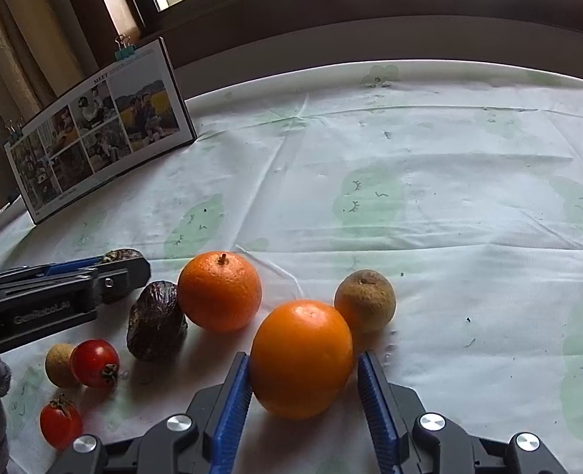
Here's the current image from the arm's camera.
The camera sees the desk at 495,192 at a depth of 174 mm.
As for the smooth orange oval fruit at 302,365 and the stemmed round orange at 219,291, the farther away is the stemmed round orange.
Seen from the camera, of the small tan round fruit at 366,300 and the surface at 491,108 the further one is the surface at 491,108.
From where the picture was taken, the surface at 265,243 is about 195 mm away.
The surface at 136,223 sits 267 mm from the camera.
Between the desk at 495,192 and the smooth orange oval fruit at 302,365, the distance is 161 mm.
